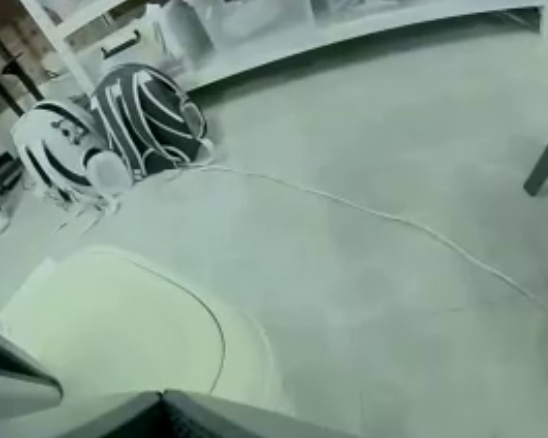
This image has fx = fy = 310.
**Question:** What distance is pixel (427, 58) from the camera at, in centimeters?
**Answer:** approx. 114.2 cm

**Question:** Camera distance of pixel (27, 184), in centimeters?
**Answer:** approx. 145.0 cm

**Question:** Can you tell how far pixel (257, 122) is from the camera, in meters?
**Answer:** approx. 1.136 m

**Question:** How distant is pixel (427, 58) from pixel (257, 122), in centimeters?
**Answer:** approx. 68.7 cm

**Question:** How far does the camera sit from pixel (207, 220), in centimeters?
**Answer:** approx. 86.5 cm

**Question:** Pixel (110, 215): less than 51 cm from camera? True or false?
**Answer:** false

